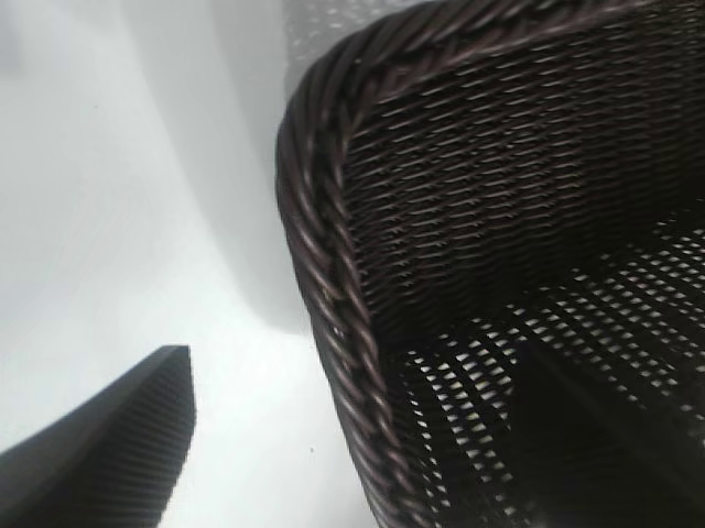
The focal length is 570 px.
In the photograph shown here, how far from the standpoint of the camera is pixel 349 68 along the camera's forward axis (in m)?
0.133

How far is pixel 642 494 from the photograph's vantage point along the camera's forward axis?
7.7 centimetres

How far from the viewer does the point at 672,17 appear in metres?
0.288

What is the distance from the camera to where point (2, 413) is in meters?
0.232

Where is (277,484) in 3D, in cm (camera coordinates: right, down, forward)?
(-4.3, 12.2, 29.6)

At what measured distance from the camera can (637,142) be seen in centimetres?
30.7

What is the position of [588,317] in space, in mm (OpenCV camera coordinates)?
(120, 35, 299)

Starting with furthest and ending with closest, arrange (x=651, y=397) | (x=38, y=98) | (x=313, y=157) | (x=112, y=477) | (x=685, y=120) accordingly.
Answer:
1. (x=685, y=120)
2. (x=651, y=397)
3. (x=38, y=98)
4. (x=313, y=157)
5. (x=112, y=477)

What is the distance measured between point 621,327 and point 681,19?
0.159m

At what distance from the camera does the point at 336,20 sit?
242mm

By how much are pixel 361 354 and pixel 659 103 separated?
0.244 meters

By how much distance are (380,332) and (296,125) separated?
167 mm

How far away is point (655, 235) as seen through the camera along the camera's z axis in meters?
0.331

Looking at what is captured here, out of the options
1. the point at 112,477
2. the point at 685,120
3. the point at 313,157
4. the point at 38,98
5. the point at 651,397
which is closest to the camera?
the point at 112,477

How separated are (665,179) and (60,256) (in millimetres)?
308

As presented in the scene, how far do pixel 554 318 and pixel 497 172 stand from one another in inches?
3.43

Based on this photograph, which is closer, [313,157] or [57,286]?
[313,157]

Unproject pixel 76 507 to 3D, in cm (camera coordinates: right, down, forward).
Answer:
(-3.4, 3.1, 6.8)

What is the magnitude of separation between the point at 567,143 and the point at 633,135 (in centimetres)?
4.2

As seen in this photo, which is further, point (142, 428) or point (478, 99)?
point (478, 99)

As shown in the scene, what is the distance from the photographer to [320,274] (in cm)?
13.9

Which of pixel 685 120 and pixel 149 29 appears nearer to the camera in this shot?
pixel 149 29

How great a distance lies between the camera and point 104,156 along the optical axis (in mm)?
220
